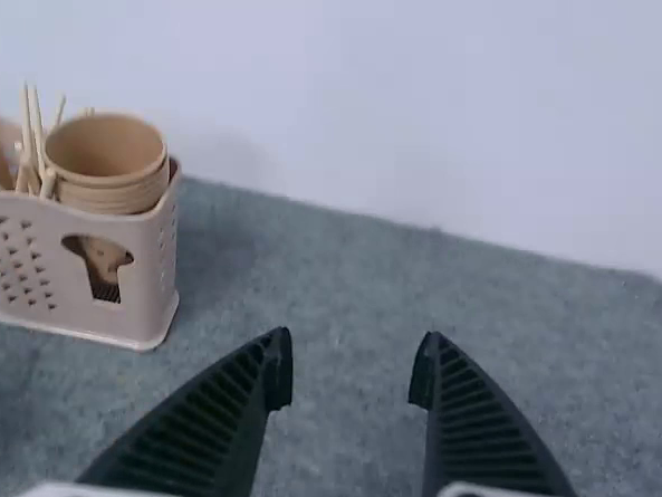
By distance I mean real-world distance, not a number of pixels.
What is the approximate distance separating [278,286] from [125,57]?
27.5 cm

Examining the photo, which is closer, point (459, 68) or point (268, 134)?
point (459, 68)

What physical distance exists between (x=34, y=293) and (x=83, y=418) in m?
0.103

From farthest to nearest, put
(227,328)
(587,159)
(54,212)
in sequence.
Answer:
(587,159) → (227,328) → (54,212)

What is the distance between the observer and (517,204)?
588 millimetres

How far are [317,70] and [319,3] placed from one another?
0.203ft

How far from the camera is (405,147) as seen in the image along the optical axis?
0.548 metres

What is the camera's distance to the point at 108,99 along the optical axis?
534mm

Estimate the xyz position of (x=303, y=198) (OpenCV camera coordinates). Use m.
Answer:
(-0.033, -0.060, 0.602)

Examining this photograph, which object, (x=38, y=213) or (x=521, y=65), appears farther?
(x=521, y=65)

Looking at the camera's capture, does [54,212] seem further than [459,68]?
No

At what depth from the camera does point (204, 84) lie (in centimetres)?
51.4

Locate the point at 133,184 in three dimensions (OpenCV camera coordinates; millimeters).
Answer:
(-125, -40, 319)

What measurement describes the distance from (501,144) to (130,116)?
1.211ft

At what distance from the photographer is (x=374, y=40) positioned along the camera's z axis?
1.556 feet

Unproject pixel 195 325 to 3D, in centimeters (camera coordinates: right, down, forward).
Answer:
(-11.9, 6.8, 44.3)

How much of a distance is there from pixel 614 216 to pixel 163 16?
1.724 feet

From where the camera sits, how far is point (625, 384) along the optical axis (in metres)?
0.499

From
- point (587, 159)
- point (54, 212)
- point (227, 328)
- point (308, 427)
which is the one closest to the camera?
point (54, 212)

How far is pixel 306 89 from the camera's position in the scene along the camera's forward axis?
51.1 cm

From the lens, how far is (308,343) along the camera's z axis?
0.454 meters

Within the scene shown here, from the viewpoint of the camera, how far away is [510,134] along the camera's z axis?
1.739 ft

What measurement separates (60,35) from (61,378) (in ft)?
1.077
